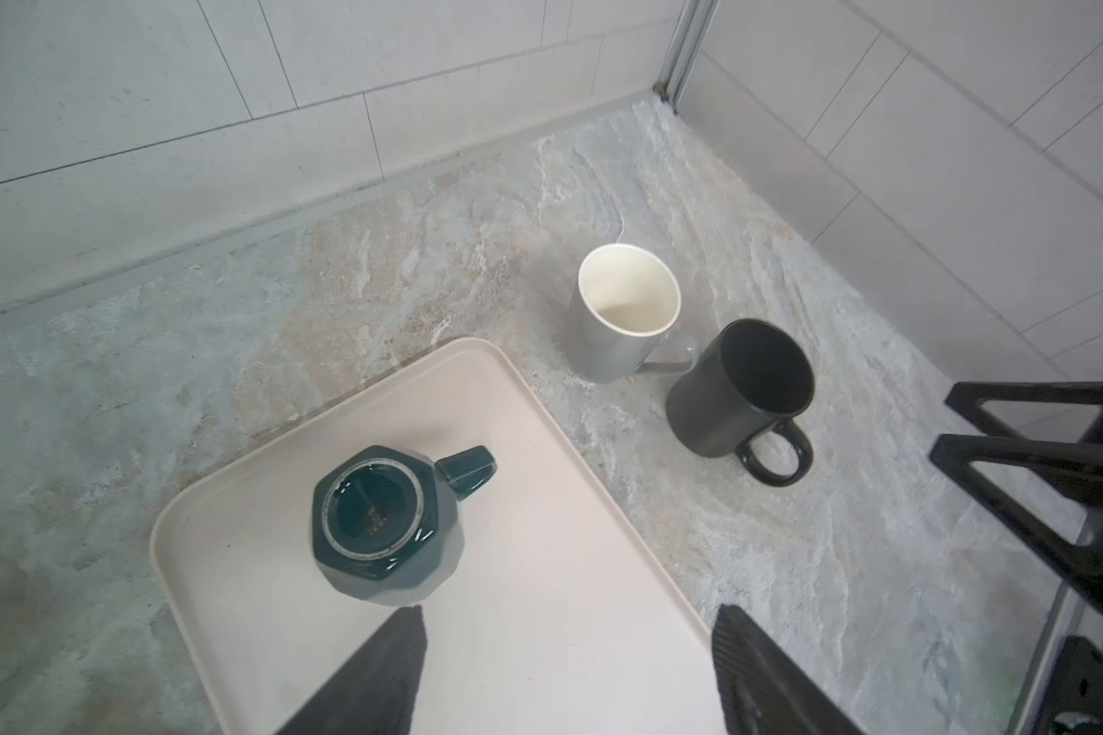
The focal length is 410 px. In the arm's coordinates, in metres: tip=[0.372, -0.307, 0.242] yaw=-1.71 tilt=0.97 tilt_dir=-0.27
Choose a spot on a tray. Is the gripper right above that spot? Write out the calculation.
Tray: at (541, 636)
Where the gripper would land: (510, 620)
Offset right in the picture ~ 0.023 m
Offset up in the picture ~ -0.010 m
Picture right, in the arm's axes = (cos(yaw), sin(yaw)) = (cos(-1.71), sin(-1.71)) = (-0.139, -0.990)
Picture up, in the arm's axes = (-sin(yaw), cos(yaw)) = (0.990, -0.139)
Move = offset right * picture right + offset up * picture up = 0.023 * (-0.139, -0.990) + (-0.010) * (0.990, -0.139) = (-0.013, -0.021) m
Goal = tip + move = (0.372, -0.307) + (-0.013, -0.021) = (0.359, -0.328) m
Distance to move = sqrt((-0.013)**2 + (-0.021)**2) = 0.025 m
Lined up (within 0.02 m)? 0.025 >= 0.02, so no
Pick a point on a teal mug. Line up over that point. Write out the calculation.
Teal mug: at (380, 521)
Where the gripper would land: (510, 620)
Offset right in the picture ~ -0.072 m
Offset up in the picture ~ 0.039 m
Picture right, in the arm's axes = (cos(yaw), sin(yaw)) = (cos(-1.71), sin(-1.71)) = (-0.139, -0.990)
Picture up, in the arm's axes = (-sin(yaw), cos(yaw)) = (0.990, -0.139)
Move = offset right * picture right + offset up * picture up = -0.072 * (-0.139, -0.990) + 0.039 * (0.990, -0.139) = (0.049, 0.066) m
Goal = tip + move = (0.372, -0.307) + (0.049, 0.066) = (0.421, -0.241) m
Distance to move = sqrt(0.049**2 + 0.066**2) = 0.082 m
Lined up before the move (within 0.02 m)? 0.082 >= 0.02, so no
